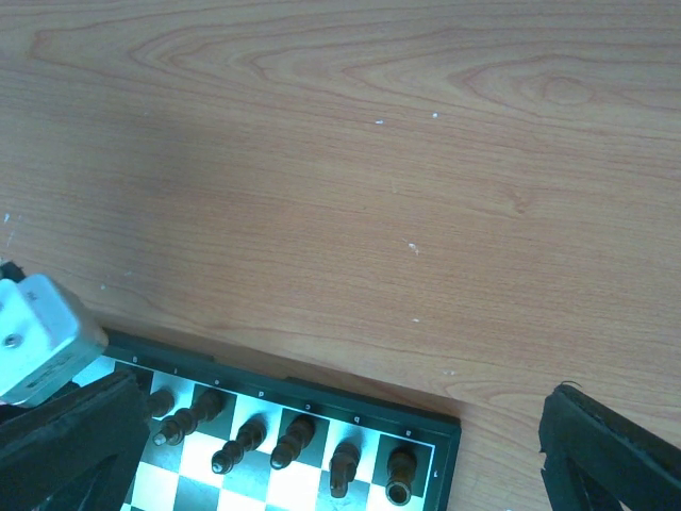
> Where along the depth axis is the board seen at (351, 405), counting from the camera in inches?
10.0
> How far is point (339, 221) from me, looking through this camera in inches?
10.9
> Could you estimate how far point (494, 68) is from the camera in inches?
10.2
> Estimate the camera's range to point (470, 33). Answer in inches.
10.3
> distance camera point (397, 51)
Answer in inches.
10.7
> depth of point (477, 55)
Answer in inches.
10.2
